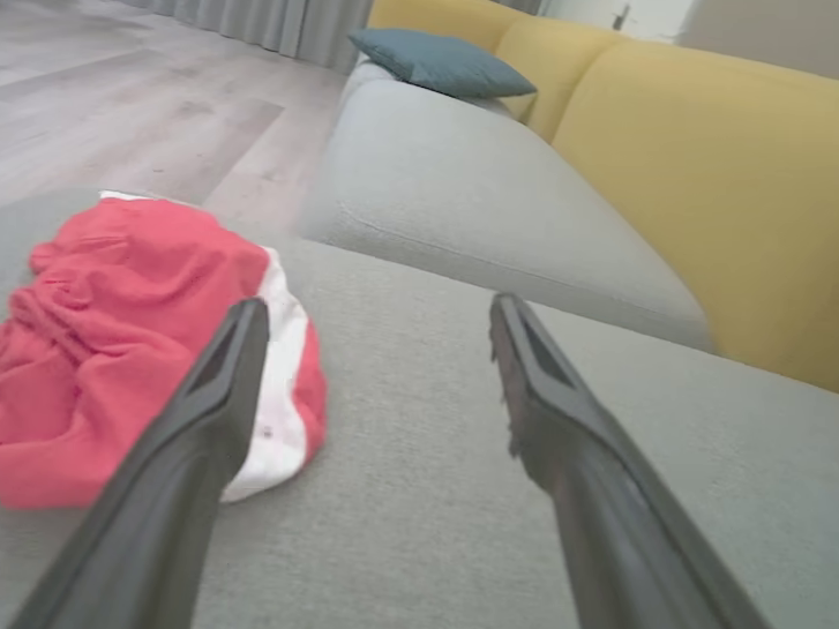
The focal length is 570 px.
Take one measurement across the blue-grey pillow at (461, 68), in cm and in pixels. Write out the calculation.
Real span ≈ 64.5 cm
Edge pixels: (350, 35), (534, 91)
Apparent span = √((534 - 350)² + (91 - 35)²) = 192 px
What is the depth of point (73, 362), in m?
0.24
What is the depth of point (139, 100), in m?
1.91
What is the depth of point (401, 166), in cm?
83.7
